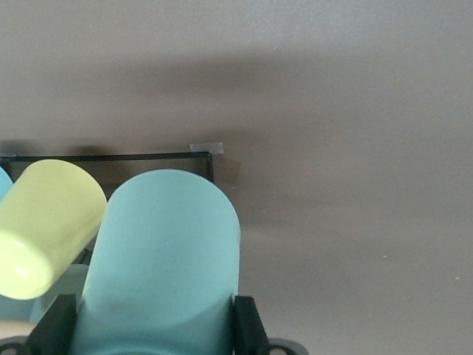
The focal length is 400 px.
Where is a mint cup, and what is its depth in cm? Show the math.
Location: (160, 261)
Edges: (83, 289), (234, 298)
Apparent span = sqrt((234 - 83)**2 + (298 - 289)**2) = 151 px
True span ~ 5.7 cm
Depth = focal length * true span / apparent span = 400 * 5.7 / 151 = 15.1 cm
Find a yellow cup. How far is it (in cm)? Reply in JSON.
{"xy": [42, 230], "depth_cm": 25.2}
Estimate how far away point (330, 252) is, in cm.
38.5
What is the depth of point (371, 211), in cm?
36.3
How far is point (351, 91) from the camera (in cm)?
32.9
